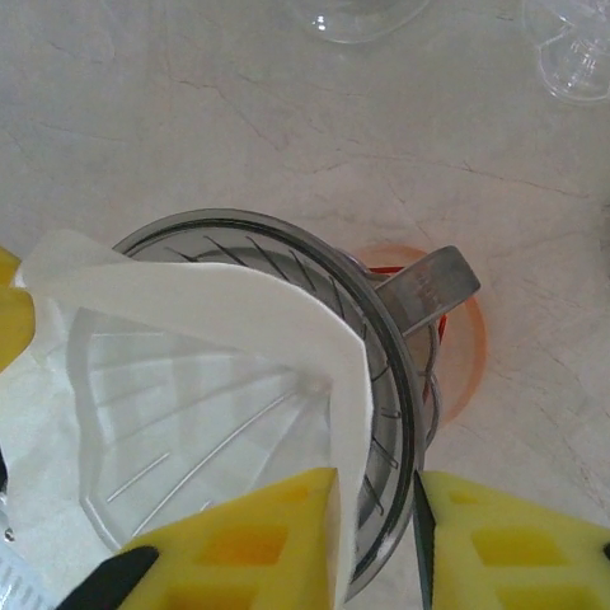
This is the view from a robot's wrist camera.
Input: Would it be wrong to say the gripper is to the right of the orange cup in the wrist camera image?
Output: yes
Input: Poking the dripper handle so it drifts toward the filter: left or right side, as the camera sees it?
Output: right
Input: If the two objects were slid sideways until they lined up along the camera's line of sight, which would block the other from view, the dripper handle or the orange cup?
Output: the dripper handle
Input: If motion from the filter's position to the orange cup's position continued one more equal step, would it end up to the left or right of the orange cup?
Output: right
